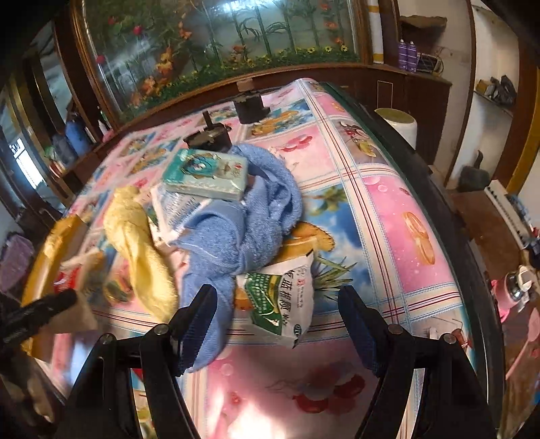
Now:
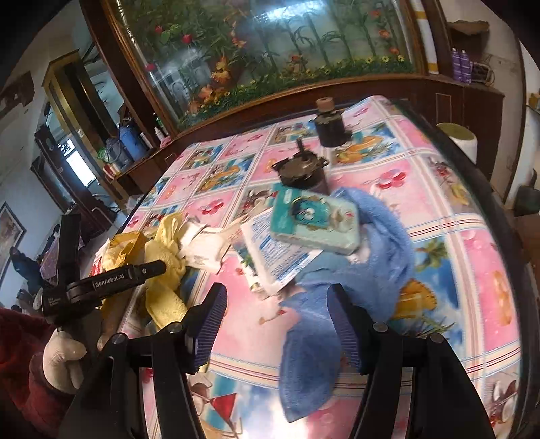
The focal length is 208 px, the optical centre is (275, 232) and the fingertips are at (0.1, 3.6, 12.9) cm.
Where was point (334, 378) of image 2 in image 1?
[227, 323]
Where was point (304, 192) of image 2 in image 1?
[199, 151]
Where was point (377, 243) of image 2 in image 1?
[259, 186]
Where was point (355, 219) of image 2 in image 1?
[244, 169]
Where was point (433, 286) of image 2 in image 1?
[330, 228]
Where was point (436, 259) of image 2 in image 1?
[334, 203]
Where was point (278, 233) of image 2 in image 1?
[169, 183]
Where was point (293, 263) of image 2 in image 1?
[186, 212]
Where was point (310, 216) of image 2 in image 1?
[200, 168]
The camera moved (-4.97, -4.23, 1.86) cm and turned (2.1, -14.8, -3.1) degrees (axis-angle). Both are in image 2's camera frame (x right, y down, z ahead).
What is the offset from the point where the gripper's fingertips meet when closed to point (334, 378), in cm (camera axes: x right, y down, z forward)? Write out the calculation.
Match in image 1: (227, 323)
Lens distortion: too large to triangulate
Depth ≈ 13.1 cm
Right of the camera ≈ 4.7 cm
Down from the camera ≈ 11.6 cm
From the fingertips = (right, down, depth) − fingertips = (4.7, 11.6, 13.1) − (0.1, 3.6, 12.9) = (4.6, 8.0, 0.2) cm
Between the fingers? no
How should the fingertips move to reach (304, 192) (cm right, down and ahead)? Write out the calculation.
Match in image 1: (199, 151)
Lens distortion: too large to triangulate
Depth ≈ 19.2 cm
Right of the camera = (x − centre x) × depth / focal length = (304 − 275) × 19.2 / 208 = 2.7 cm
Down from the camera = (y − centre y) × depth / focal length = (192 − 232) × 19.2 / 208 = -3.7 cm
From the fingertips = (right, down, depth) − fingertips = (2.7, -3.7, 19.2) − (0.1, 3.6, 12.9) = (2.6, -7.3, 6.3) cm
Between the fingers? no
